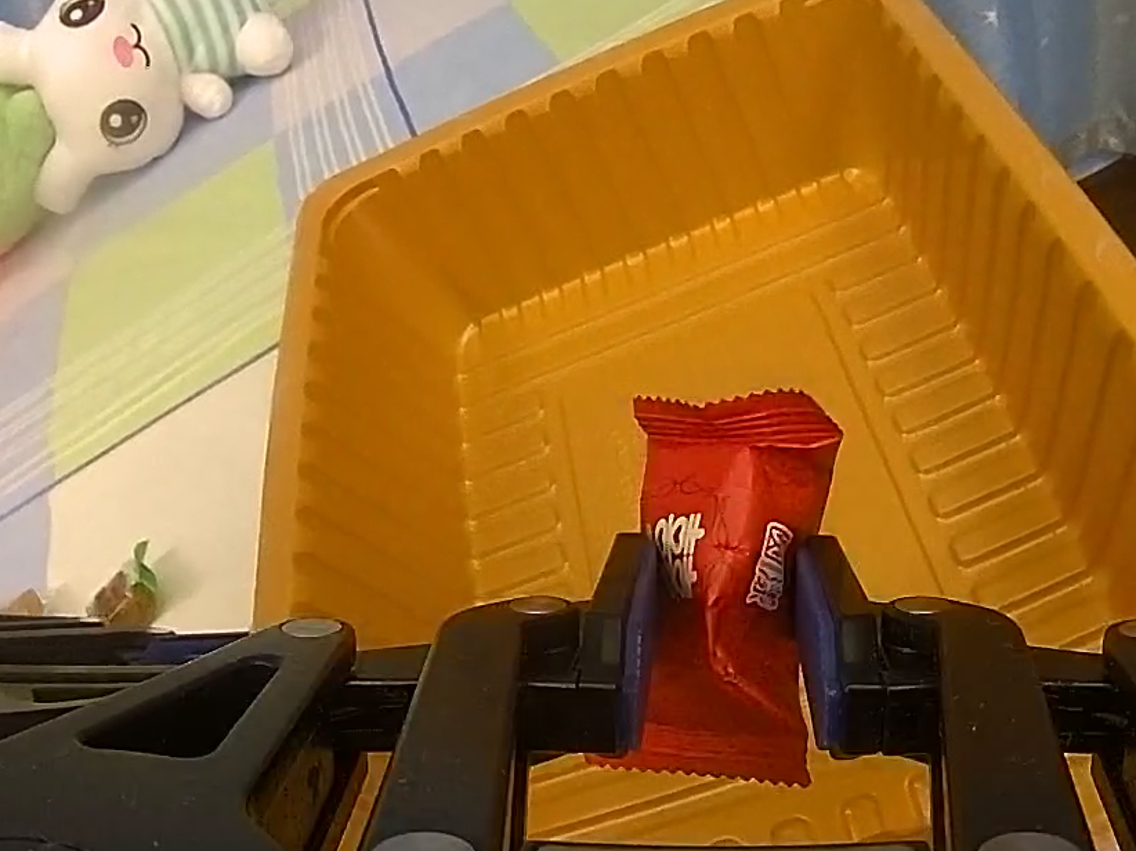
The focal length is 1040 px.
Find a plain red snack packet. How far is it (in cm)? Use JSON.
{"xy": [738, 477], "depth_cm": 14.3}
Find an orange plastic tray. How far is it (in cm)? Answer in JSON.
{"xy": [784, 189], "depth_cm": 35.6}
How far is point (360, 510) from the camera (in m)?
0.26
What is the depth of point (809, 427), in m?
0.15
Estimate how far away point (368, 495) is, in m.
0.27
